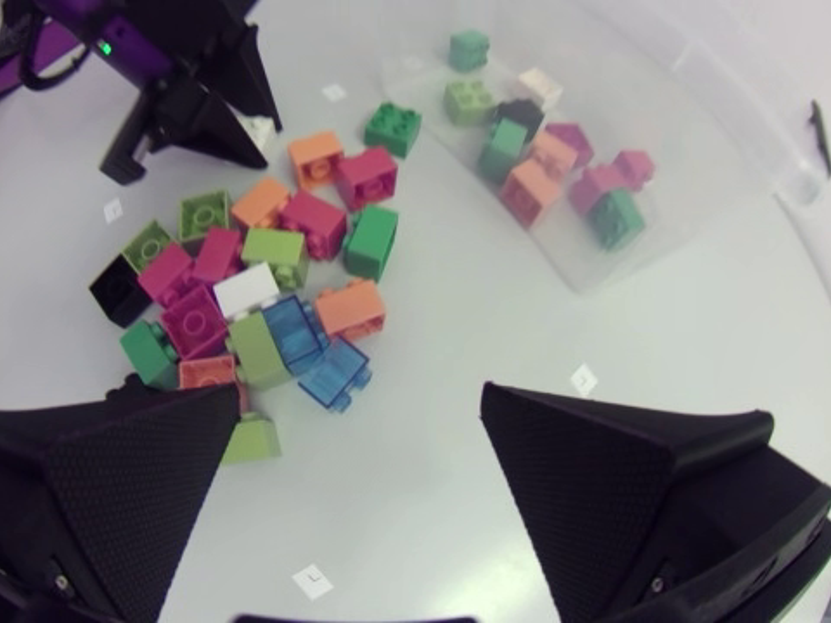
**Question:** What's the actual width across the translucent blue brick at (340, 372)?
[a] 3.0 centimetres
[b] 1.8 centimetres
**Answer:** a

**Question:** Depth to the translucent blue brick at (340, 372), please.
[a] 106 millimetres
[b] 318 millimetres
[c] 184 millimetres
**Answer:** c

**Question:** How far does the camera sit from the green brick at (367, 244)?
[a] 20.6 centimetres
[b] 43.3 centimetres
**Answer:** a

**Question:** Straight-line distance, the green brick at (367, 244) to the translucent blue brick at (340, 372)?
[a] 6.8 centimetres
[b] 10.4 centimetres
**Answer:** a

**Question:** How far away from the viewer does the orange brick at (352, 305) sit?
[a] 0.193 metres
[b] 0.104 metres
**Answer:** a

